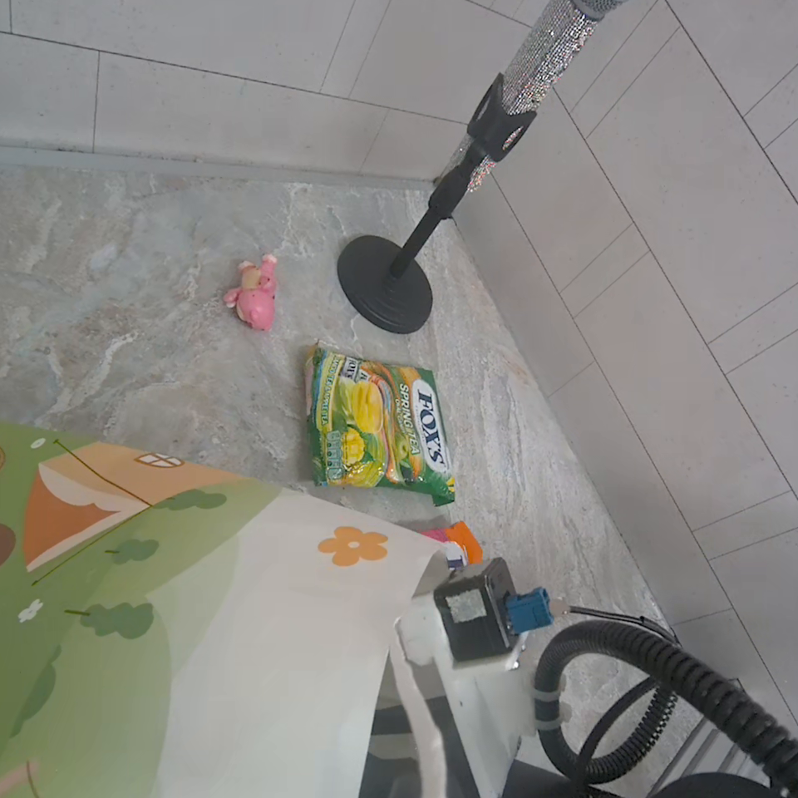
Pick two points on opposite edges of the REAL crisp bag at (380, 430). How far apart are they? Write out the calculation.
Actual size ≈ 12.1 cm
Opposite edges: (371, 486), (392, 364)
Apparent size = √((392 - 371)² + (486 - 364)²) = 124 px
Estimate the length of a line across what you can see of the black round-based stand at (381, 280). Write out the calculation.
Actual size ≈ 11.5 cm
Opposite edges: (345, 247), (425, 321)
Apparent size = √((425 - 345)² + (321 - 247)²) = 109 px
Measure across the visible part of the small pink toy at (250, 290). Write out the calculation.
Actual size ≈ 5.4 cm
Opposite edges: (248, 324), (252, 263)
Apparent size = √((252 - 248)² + (324 - 263)²) = 61 px
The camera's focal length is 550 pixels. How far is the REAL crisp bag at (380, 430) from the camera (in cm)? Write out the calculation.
Depth = focal length · actual size / apparent size = 550 · 12.1 / 124 = 53.7 cm
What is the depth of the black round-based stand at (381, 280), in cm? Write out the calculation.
Depth = focal length · actual size / apparent size = 550 · 11.5 / 109 = 58.0 cm
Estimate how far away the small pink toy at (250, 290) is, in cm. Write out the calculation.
Depth = focal length · actual size / apparent size = 550 · 5.4 / 61 = 48.7 cm
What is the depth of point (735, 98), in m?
0.555
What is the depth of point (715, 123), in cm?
57.2
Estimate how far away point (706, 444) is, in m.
0.661
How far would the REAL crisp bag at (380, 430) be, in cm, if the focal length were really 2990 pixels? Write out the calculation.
Depth = focal length · actual size / apparent size = 2990 · 12.1 / 124 = 291.8 cm
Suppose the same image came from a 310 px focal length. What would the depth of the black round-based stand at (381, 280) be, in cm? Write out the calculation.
Depth = focal length · actual size / apparent size = 310 · 11.5 / 109 = 32.7 cm
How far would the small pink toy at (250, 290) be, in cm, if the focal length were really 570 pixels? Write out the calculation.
Depth = focal length · actual size / apparent size = 570 · 5.4 / 61 = 50.5 cm
